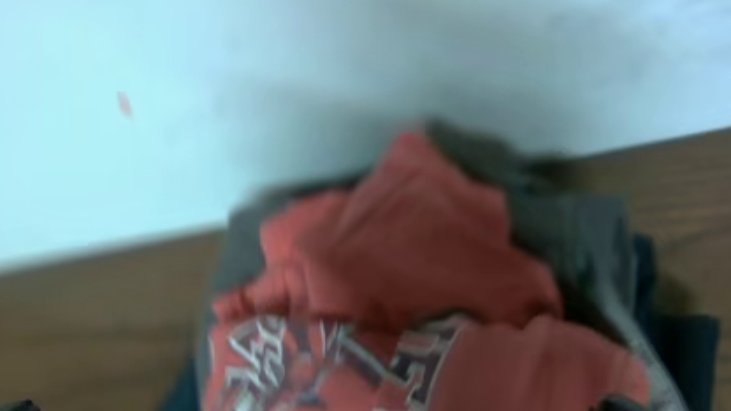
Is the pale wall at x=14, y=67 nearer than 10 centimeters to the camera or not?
No.
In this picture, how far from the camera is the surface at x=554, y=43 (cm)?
Roughly 31.7 centimeters from the viewpoint.
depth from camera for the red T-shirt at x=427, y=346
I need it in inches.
Depth: 8.8 inches.
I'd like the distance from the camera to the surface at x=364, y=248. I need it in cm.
Roughly 25.5 centimeters from the viewpoint.
